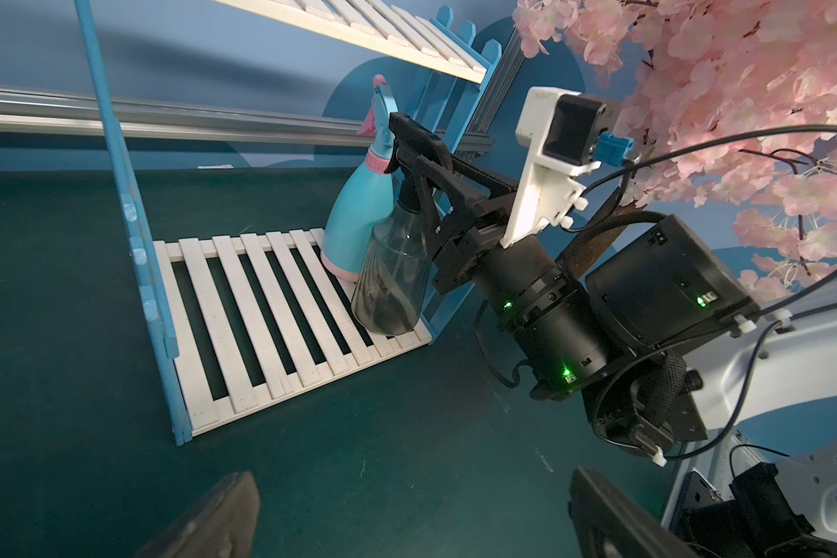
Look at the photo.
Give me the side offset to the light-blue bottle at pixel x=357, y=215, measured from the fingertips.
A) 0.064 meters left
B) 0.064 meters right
A) 0.064 meters left
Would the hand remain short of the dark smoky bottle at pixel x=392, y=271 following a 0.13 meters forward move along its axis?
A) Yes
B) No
A) Yes
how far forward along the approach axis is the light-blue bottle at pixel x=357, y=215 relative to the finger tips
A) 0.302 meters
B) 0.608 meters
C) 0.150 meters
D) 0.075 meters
A) 0.302 meters
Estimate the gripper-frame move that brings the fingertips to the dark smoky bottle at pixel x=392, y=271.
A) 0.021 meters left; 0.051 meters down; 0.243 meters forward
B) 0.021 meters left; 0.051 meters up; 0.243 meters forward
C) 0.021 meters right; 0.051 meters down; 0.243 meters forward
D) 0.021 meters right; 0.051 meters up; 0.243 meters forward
A) 0.021 meters left; 0.051 meters down; 0.243 meters forward
